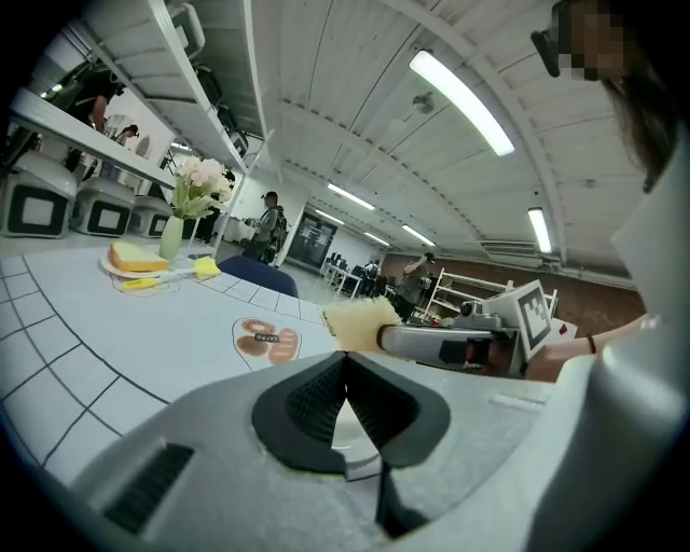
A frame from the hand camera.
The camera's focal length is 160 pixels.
true distance the spot at pixel 311,223 to the spot at pixel 231,347	4.67 m.
viewer distance to the spot at pixel 311,223	4.54 m.
range to the spot at pixel 482,278	3.59 m.
sensor-to-spot at pixel 364,152 distance	2.29 m.
camera-to-spot at pixel 488,188 distance	1.91 m.
